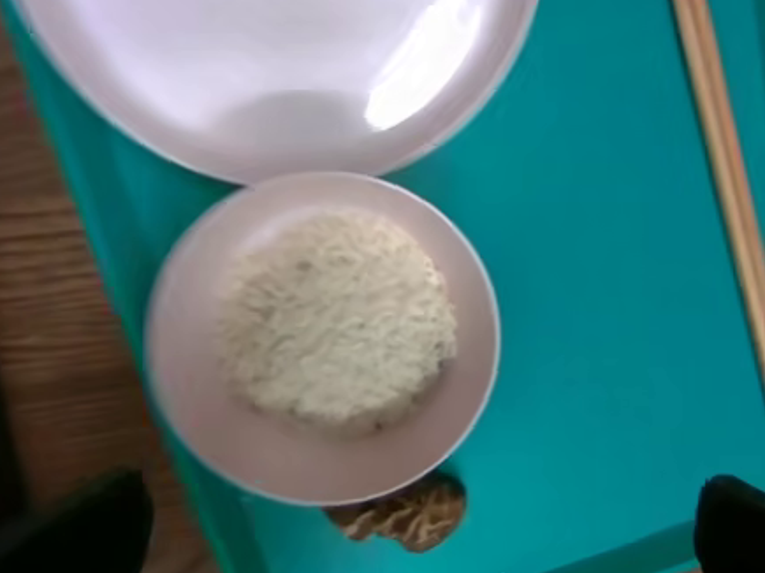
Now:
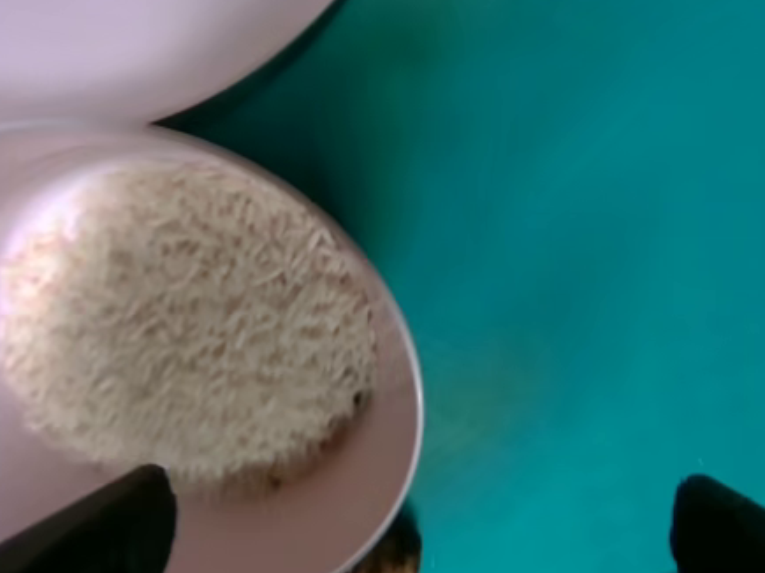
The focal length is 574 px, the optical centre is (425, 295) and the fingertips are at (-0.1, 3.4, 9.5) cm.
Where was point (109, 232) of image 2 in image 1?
[298, 250]
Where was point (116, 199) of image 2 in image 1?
[305, 229]
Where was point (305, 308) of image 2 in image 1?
[415, 302]
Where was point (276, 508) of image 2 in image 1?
[380, 441]
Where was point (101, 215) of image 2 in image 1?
[293, 239]
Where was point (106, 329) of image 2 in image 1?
[288, 310]
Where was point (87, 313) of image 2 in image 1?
[276, 300]
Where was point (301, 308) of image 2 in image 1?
[413, 302]
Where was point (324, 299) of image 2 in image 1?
[427, 298]
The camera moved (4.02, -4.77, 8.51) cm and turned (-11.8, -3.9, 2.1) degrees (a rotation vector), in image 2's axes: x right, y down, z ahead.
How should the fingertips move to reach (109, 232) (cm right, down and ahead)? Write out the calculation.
In image 1: (298, 250)
Lens distortion: small
Corrected for the turn = (298, 250) rotated by (11.8, 3.9, -2.1) degrees = (331, 133)
Disparity in x = 331 − 109 = 222 px
Pixels from centre = 331 − 425 = -94 px
Depth = (focal length × move right − pixels from centre × move ahead) ÷ disparity = (574 × 4.02 − (-94) × 8.51) ÷ 222 = (2307.48 − (-799.94)) ÷ 222 = 3107.42 ÷ 222 = 14.0 cm
Right of the camera = (x − centre x) × depth ÷ focal length = (109 − 425) × 14.0 ÷ 574 = -7.7 cm
Down from the camera = (y − centre y) × depth ÷ focal length = (232 − 295) × 14.0 ÷ 574 = -1.5 cm
From the fingertips = (right, down, depth) − fingertips = (-7.7, -1.5, 14.0) − (-0.1, 3.4, 9.5) = (-7.6, -4.9, 4.5) cm
Is that point where the fingertips would close? no
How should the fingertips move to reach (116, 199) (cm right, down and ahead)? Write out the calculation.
In image 1: (305, 229)
Lens distortion: small
Corrected for the turn = (305, 229) rotated by (11.8, 3.9, -2.1) degrees = (336, 110)
Disparity in x = 336 − 116 = 220 px
Pixels from centre = 336 − 425 = -89 px
Depth = (focal length × move right − pixels from centre × move ahead) ÷ disparity = (574 × 4.02 − (-89) × 8.51) ÷ 220 = (2307.48 − (-757.39)) ÷ 220 = 3064.87 ÷ 220 = 13.9 cm
Right of the camera = (x − centre x) × depth ÷ focal length = (116 − 425) × 13.9 ÷ 574 = -7.5 cm
Down from the camera = (y − centre y) × depth ÷ focal length = (199 − 295) × 13.9 ÷ 574 = -2.3 cm
From the fingertips = (right, down, depth) − fingertips = (-7.5, -2.3, 13.9) − (-0.1, 3.4, 9.5) = (-7.4, -5.7, 4.4) cm
Is that point where the fingertips would close? no
